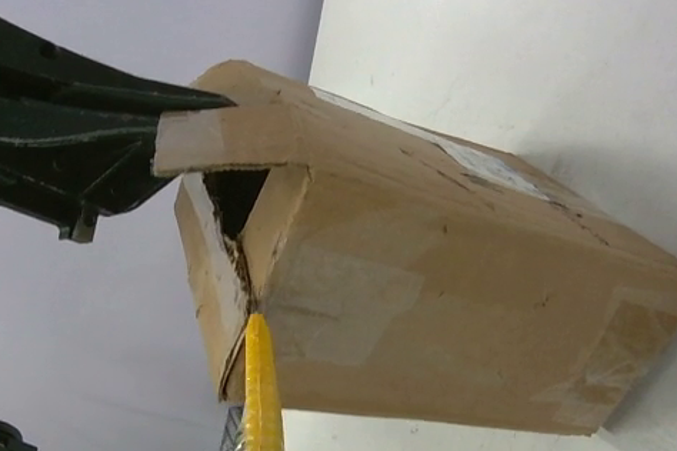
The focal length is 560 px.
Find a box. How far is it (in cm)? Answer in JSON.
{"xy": [430, 281], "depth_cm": 22.1}
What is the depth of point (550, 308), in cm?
24.2
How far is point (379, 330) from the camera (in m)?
0.23
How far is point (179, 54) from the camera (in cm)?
75.3
